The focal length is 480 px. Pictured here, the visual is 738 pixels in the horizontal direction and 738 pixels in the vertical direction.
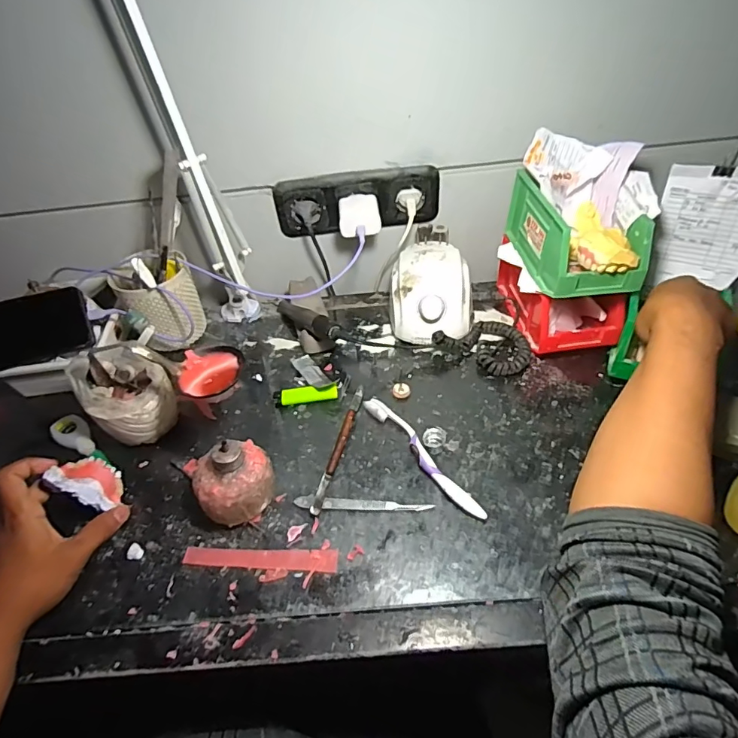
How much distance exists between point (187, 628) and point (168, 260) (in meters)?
0.416

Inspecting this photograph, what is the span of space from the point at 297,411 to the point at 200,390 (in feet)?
0.437

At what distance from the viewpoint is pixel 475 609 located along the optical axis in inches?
16.15

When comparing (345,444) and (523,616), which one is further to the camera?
(345,444)

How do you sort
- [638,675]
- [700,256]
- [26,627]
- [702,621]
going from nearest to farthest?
[638,675] → [702,621] → [26,627] → [700,256]

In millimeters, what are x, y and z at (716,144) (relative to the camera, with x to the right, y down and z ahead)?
(465, -301, 645)

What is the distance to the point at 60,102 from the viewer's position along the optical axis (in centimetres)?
89.1

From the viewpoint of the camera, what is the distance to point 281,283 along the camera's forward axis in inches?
27.27

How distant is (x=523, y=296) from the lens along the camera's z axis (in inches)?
25.05

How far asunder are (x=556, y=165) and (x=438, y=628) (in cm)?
53.2

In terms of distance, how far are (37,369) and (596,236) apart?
2.164 ft

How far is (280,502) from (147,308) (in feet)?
0.996

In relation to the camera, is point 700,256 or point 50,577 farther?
point 700,256

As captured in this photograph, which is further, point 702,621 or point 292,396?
point 292,396

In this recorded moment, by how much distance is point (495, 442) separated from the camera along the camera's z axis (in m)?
0.525

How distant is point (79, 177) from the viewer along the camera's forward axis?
981mm

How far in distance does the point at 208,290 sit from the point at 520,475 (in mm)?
524

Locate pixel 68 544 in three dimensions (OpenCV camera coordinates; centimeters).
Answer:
(-26.3, 15.3, 42.0)

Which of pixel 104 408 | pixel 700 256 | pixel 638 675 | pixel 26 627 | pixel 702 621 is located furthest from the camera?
pixel 700 256

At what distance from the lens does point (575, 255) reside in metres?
0.529

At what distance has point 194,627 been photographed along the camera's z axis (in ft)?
1.356

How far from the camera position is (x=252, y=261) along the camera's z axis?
0.666m

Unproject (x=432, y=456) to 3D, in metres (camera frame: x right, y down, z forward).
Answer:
(0.068, 0.093, 0.515)
